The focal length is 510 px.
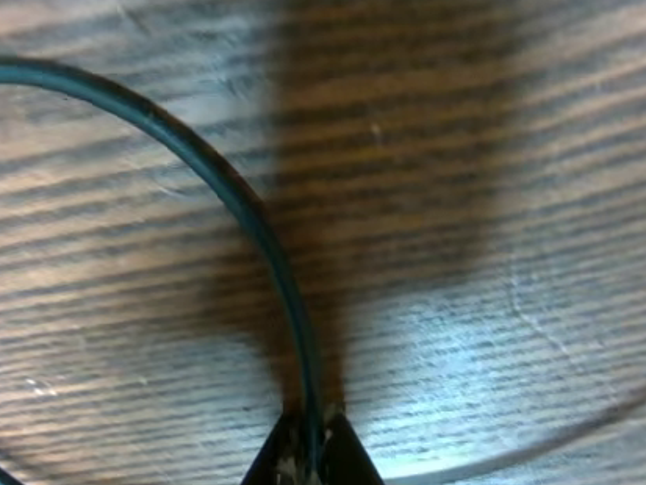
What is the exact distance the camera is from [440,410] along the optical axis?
9.2 centimetres

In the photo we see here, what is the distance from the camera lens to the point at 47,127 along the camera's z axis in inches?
2.85

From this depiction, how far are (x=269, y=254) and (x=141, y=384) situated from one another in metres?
0.04

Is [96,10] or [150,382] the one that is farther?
[150,382]

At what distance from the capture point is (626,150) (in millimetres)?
72

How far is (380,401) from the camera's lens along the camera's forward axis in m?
0.09

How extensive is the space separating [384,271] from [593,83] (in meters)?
0.04

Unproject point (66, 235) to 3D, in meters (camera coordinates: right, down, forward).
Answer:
(-0.040, -0.001, 0.079)

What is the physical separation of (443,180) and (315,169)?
19 millimetres

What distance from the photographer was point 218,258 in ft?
0.26

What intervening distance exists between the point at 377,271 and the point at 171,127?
1.48 inches

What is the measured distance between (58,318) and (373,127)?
0.06 meters

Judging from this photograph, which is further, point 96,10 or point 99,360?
point 99,360

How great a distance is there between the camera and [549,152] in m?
0.07

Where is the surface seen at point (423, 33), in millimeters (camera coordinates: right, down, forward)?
(13, -27, 67)

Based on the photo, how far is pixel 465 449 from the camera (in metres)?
0.10

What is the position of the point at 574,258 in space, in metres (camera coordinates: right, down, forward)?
(0.039, 0.003, 0.079)

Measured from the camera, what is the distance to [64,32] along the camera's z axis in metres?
0.07

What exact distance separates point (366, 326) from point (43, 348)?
57 millimetres

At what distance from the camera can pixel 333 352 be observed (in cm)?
8.7

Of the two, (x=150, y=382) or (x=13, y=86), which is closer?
(x=13, y=86)
